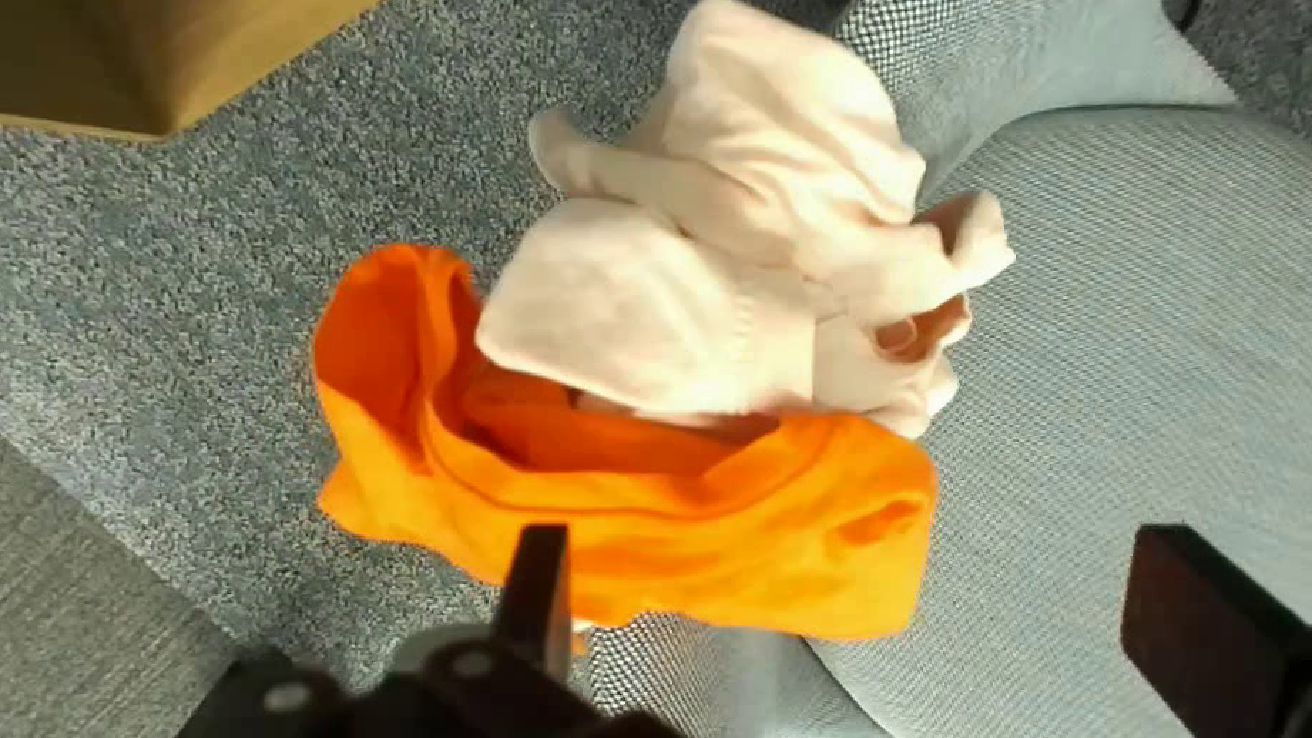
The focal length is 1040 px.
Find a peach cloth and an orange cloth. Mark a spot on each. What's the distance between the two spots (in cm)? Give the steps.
Peach cloth: pixel (698, 289), depth ~ 24.5 cm
Orange cloth: pixel (761, 532), depth ~ 26.2 cm
Offset across the image ~ 6.1 cm
Depth offset = 26.2 - 24.5 = 1.7 cm
Distance = sqrt(offset across the image**2 + depth offset**2) = sqrt(6.1**2 + 1.7**2) = 6.3 cm
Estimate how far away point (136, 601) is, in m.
1.144
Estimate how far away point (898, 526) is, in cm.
27.2
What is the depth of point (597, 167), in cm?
29.6
